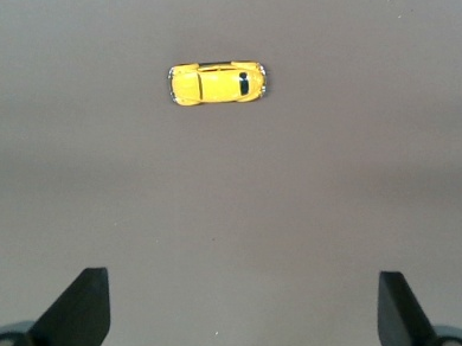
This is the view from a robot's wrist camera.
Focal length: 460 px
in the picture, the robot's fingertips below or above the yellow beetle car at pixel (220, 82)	below
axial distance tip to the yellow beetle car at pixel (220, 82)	353 mm
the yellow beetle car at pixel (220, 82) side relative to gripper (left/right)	left
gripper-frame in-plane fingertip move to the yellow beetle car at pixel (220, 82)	left by 49 mm; up by 55 mm
